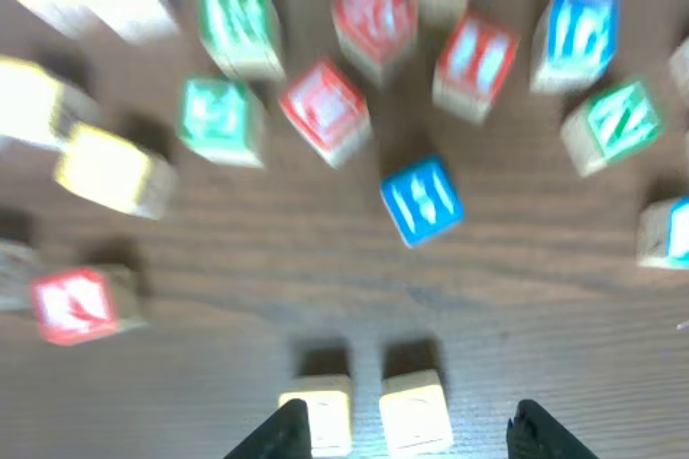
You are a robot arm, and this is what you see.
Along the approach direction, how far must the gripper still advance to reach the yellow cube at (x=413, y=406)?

9.7 cm.

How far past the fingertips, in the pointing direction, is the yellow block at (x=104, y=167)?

14.1 cm.

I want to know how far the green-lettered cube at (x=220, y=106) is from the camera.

21.7 cm.

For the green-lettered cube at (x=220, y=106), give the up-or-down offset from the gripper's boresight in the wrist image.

4.1 cm up.

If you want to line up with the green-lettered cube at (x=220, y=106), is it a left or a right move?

Left.

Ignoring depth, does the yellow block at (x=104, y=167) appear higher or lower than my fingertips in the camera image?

Higher.

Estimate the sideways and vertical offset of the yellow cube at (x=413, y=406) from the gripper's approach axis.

0.4 cm right; 8.5 cm down.

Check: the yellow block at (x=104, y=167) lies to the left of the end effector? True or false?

True.

